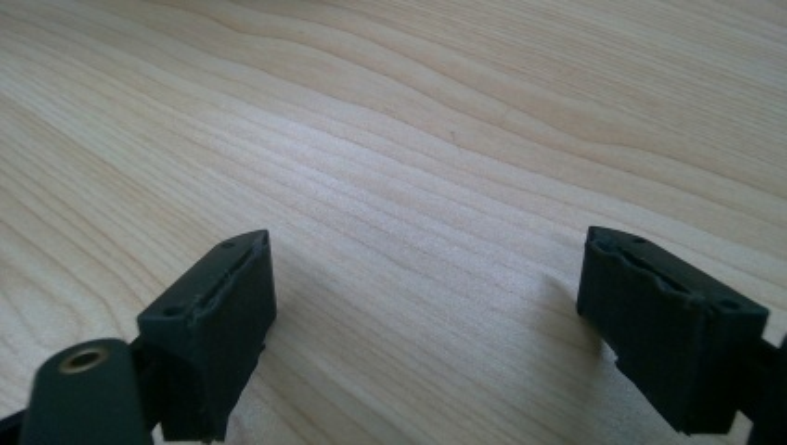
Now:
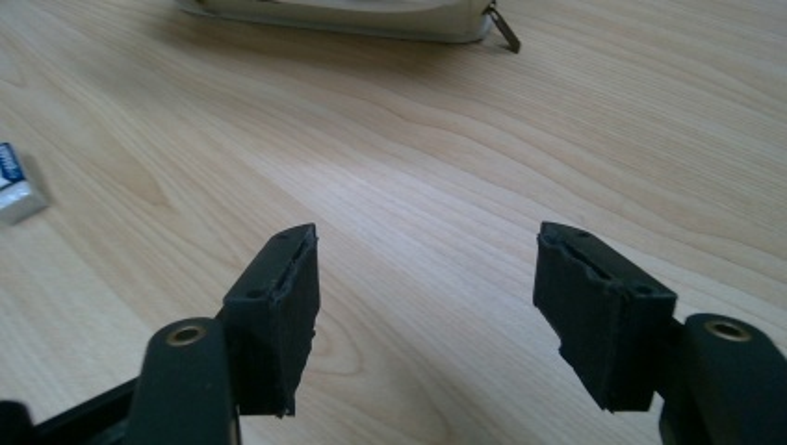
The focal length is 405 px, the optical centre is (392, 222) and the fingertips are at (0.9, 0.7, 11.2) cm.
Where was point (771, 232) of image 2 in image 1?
[681, 136]
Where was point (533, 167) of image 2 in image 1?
[395, 78]
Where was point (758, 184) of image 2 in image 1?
[666, 82]
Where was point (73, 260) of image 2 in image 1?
out of view
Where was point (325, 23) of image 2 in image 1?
out of view
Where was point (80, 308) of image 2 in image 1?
out of view
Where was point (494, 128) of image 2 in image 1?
[350, 35]
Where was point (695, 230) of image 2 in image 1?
[591, 140]
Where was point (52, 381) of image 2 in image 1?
out of view
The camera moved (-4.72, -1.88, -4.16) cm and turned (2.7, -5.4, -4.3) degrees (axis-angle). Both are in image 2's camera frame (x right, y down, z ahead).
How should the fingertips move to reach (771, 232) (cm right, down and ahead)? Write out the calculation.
In image 1: (681, 136)
Lens distortion: small
With the camera's turn undone = (681, 136) rotated by (-2.7, 5.4, 4.3) degrees = (746, 175)
Shift in y = 175 - 232 = -57 px
Pixels from centre = 175 - 222 = -47 px
Depth = (focal length × move down - pixels from centre × move ahead) / shift = (405 × (-1.88) - (-47) × (-4.16)) / (-57) = (-761.4 - 195.52) / (-57) = -956.92 / (-57) = 16.8 cm
Right of the camera ≈ 15.9 cm
Down from the camera ≈ 0.4 cm
Offset = (right, down, depth) - fingertips = (15.9, 0.4, 16.8) - (0.9, 0.7, 11.2) = (15.0, -0.3, 5.6) cm
Between the fingers? no
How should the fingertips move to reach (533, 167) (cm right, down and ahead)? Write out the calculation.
In image 1: (395, 78)
Lens distortion: small
With the camera's turn undone = (395, 78) rotated by (-2.7, 5.4, 4.3) degrees = (443, 100)
Shift in x = 443 - 533 = -90 px
Pixels from centre = 443 - 392 = 51 px
Depth = (focal length × move right - pixels from centre × move ahead) / shift = (405 × (-4.72) - 51 × (-4.16)) / (-90) = (-1911.6 - (-212.16)) / (-90) = -1699.44 / (-90) = 18.9 cm
Right of the camera = (x - centre x) × depth / focal length = (533 - 392) × 18.9 / 405 = 6.6 cm
Down from the camera = (y - centre y) × depth / focal length = (167 - 222) × 18.9 / 405 = -2.6 cm
Offset = (right, down, depth) - fingertips = (6.6, -2.6, 18.9) - (0.9, 0.7, 11.2) = (5.7, -3.3, 7.7) cm
Between the fingers? no
